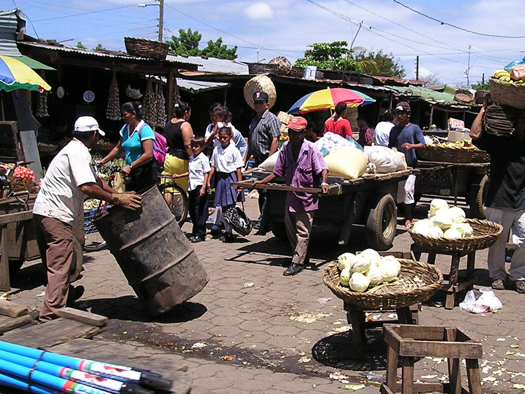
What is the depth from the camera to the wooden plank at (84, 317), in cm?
317.8
